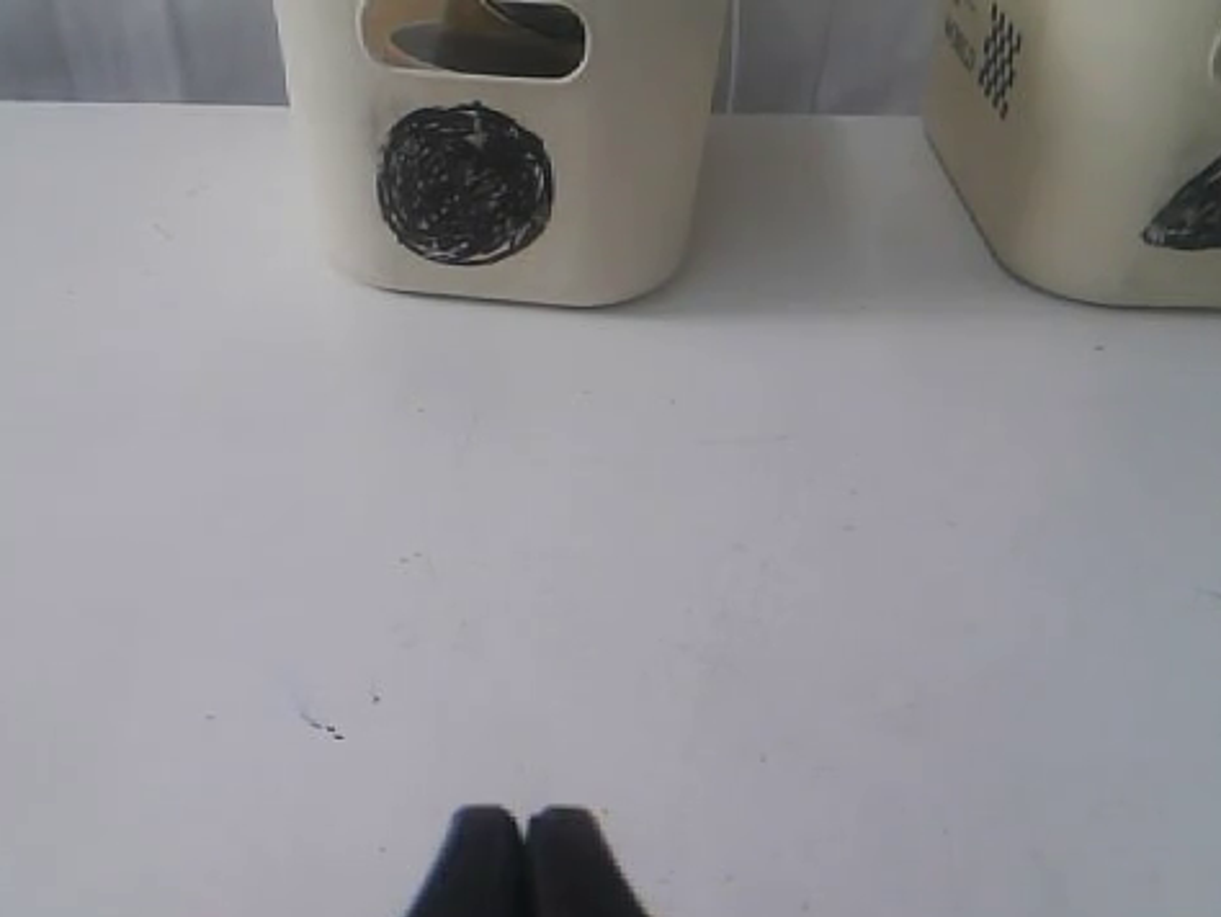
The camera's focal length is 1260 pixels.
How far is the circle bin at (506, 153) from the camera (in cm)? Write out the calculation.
Real size ~ 14.8 cm
Edge pixels: (307, 153), (701, 153)
Size in the image = 701 - 307 = 394 px
Distance from the camera = focal length * real size / size in the image = 1260 * 14.8 / 394 = 47.3 cm
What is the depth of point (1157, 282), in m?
0.482
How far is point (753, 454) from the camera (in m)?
0.433
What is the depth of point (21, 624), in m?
0.357
